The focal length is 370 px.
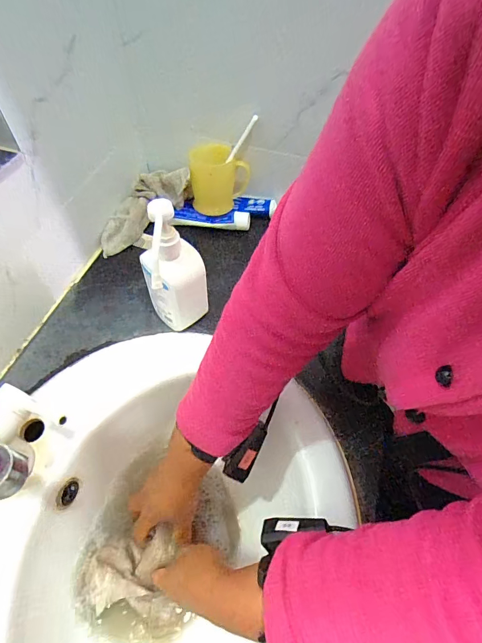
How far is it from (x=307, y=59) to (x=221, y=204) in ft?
0.89

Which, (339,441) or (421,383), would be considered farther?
(339,441)

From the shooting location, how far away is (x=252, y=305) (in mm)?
326

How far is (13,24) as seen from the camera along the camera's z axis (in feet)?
1.64

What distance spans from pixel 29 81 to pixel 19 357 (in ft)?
1.46

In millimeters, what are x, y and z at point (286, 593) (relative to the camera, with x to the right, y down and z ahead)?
(36, 218, 296)

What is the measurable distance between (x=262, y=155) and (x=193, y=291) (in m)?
0.30

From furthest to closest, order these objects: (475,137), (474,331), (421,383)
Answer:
(421,383) → (474,331) → (475,137)

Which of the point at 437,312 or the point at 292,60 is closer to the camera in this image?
the point at 437,312

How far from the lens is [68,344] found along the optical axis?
0.55 metres

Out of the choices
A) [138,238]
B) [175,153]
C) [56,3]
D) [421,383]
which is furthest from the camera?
[175,153]

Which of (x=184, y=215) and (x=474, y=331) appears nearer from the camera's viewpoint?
(x=474, y=331)

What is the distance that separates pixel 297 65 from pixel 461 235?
423 millimetres

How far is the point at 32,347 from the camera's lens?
0.54 metres

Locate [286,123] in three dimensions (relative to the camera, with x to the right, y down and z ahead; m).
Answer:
(0.073, -0.315, 0.586)

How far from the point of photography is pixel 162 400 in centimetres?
52.5

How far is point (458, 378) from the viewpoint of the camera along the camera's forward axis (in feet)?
0.74

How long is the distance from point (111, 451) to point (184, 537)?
0.489 feet

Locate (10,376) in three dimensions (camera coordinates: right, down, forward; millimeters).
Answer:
(-321, 77, 512)

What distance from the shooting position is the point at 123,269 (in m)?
0.64

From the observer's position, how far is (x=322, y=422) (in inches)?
19.34

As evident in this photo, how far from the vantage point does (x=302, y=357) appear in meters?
0.34

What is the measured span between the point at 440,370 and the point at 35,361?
20.18 inches
